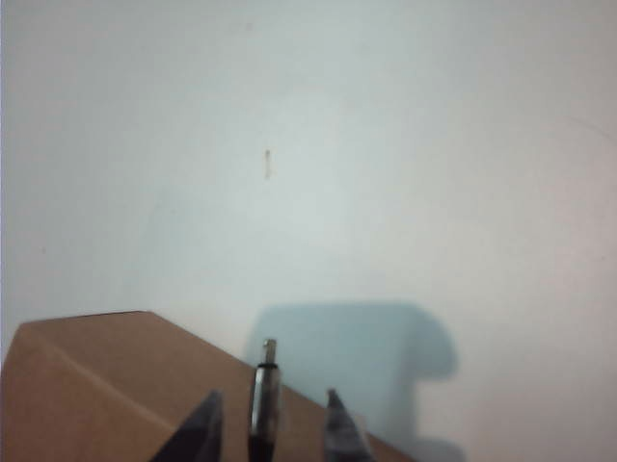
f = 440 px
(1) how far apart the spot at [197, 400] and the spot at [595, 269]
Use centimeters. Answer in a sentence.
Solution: The vector from the spot at [197, 400] to the spot at [595, 269] has a length of 14.5 centimeters.
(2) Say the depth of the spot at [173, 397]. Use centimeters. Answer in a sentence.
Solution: The z-distance from the camera to the spot at [173, 397] is 14.3 centimeters.
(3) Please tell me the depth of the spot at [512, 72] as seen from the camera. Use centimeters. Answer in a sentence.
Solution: The camera sees the spot at [512, 72] at a depth of 17.3 centimeters.
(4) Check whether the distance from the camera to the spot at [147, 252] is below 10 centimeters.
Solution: no
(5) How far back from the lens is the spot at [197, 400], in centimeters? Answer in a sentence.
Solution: Relative to the camera, the spot at [197, 400] sits at a depth of 14.7 centimeters.
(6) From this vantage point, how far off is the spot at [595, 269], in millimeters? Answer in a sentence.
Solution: The spot at [595, 269] has a depth from the camera of 155 millimeters.
